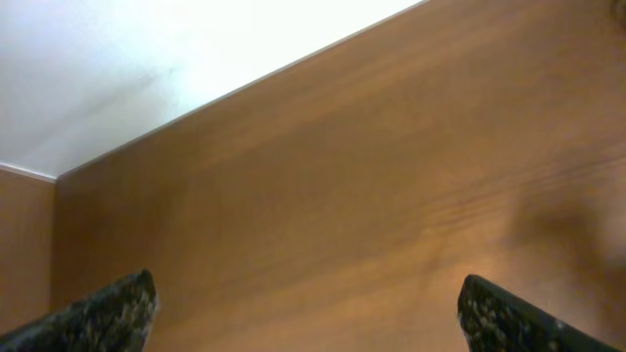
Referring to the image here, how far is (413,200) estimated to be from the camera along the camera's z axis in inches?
20.00

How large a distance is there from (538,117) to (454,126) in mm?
122

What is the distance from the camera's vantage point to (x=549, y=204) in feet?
1.468

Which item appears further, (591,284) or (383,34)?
(383,34)

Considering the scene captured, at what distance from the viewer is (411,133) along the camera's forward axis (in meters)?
0.544

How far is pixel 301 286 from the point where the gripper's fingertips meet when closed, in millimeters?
449

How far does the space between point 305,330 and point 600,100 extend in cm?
56.7

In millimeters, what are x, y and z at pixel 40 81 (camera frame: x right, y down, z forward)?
(-474, -165, 546)

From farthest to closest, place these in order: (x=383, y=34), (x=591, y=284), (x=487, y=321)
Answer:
(x=383, y=34) → (x=591, y=284) → (x=487, y=321)

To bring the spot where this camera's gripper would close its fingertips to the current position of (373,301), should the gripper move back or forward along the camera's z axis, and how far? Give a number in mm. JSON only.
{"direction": "forward", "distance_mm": 385}

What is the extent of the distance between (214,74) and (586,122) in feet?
2.110

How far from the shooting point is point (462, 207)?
482mm

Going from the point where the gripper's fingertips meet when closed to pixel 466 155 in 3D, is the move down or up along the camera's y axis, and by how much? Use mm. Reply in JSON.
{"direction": "up", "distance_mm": 67}

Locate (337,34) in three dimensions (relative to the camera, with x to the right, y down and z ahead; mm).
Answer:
(50, -288, 643)

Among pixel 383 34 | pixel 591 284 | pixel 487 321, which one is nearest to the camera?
pixel 487 321

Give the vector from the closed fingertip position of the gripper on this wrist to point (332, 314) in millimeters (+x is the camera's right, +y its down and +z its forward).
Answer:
(30, 180, 397)

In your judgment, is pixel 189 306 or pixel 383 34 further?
pixel 383 34

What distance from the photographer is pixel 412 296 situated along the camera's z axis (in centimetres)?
46.6

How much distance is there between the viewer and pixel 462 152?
19.99 inches

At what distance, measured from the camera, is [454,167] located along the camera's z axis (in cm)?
50.4

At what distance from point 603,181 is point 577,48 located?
0.731ft

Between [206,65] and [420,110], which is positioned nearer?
[420,110]

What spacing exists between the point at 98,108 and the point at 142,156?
0.444 feet

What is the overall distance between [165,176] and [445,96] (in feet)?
1.901

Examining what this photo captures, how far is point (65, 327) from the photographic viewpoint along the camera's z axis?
0.201 ft

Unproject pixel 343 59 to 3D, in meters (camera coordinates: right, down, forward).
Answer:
(0.060, -0.235, 0.634)

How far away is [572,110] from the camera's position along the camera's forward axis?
476mm
